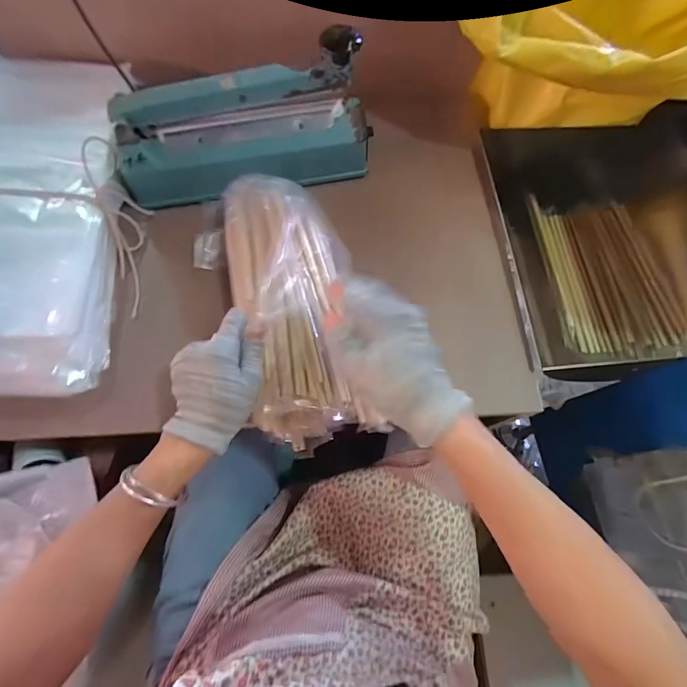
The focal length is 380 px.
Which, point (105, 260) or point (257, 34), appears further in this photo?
point (257, 34)

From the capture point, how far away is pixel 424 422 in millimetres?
248

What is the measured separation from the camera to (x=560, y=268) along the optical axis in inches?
23.26

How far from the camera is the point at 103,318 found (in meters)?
0.432

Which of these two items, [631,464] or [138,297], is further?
[631,464]

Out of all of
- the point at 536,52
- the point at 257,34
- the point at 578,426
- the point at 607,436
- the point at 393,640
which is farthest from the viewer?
the point at 578,426

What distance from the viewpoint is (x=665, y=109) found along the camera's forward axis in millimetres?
525

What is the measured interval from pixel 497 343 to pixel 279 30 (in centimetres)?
49.5

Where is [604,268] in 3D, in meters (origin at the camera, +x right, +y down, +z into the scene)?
(0.402, -0.116, 0.590)

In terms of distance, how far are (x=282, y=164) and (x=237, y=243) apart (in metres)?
0.132

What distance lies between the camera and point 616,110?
51.8cm

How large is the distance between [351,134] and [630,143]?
0.425 meters

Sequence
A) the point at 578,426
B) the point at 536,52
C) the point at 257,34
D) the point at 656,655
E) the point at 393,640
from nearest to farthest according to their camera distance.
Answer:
1. the point at 656,655
2. the point at 393,640
3. the point at 536,52
4. the point at 257,34
5. the point at 578,426

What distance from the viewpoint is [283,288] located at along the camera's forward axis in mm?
399

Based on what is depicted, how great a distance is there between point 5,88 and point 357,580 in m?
0.743

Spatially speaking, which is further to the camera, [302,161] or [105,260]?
[302,161]

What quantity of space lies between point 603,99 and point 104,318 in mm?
689

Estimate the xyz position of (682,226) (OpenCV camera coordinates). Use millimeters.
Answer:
(534, -185, 602)

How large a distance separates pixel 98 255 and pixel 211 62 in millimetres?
303

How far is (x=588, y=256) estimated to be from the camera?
23.56 inches

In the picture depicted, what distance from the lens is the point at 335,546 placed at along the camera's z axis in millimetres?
485

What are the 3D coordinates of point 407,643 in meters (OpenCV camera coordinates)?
(0.065, 0.307, 0.391)

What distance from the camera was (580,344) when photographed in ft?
1.814
